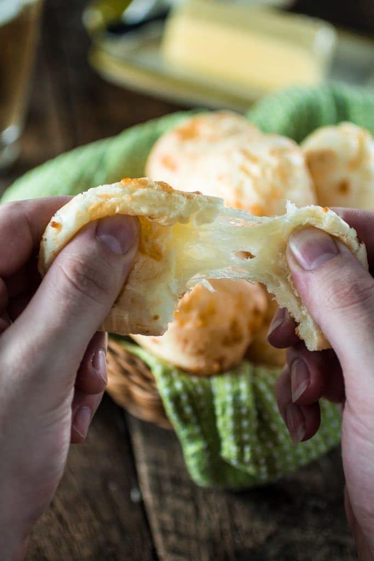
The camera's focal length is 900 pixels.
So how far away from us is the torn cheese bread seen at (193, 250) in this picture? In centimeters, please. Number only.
34.6
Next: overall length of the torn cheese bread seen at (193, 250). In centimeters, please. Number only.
12.3
